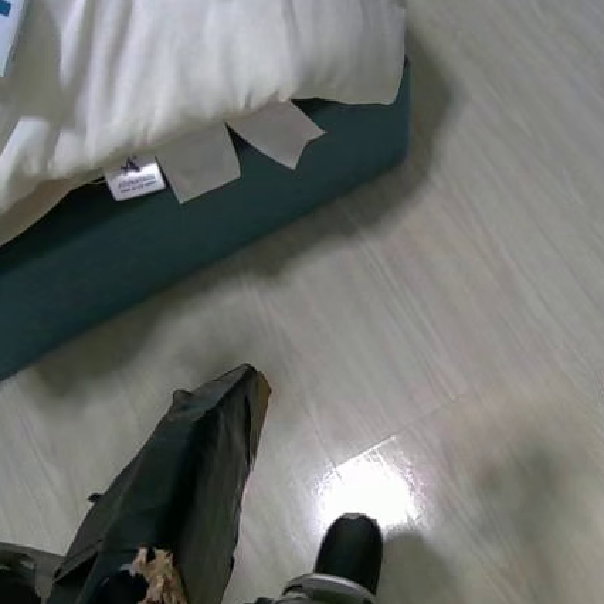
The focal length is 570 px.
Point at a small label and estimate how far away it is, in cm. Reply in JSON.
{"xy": [136, 177], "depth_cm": 42.8}
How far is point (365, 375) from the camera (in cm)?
69.2
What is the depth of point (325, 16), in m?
0.404
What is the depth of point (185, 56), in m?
0.372
